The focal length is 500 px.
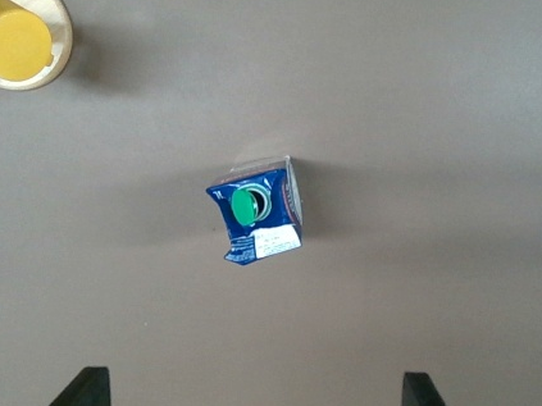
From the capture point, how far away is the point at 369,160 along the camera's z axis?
23.86 inches

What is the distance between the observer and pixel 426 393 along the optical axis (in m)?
0.130

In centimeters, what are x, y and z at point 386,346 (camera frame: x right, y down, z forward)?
(15.2, 18.9, 64.3)

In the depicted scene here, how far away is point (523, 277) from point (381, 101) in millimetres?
290

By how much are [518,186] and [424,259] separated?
0.146m

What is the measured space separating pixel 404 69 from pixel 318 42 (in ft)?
0.351

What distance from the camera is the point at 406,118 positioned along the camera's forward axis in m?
0.596

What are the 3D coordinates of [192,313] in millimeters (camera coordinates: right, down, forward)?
(-101, 143, 647)

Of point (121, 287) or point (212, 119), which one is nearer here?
point (212, 119)

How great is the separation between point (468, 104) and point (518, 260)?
209 millimetres

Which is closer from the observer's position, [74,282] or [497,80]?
[497,80]

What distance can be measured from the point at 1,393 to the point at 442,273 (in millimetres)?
608

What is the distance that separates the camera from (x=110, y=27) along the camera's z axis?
1.949 ft

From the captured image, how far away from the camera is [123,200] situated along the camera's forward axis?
62.7 centimetres

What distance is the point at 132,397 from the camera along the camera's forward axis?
669 mm

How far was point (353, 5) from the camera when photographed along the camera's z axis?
579mm

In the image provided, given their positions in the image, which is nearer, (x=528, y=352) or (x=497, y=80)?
(x=497, y=80)

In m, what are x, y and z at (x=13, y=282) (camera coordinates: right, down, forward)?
(-0.333, 0.103, 0.649)

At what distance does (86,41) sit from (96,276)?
0.289 meters

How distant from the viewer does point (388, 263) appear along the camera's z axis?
626mm

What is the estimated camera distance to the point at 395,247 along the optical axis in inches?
24.49
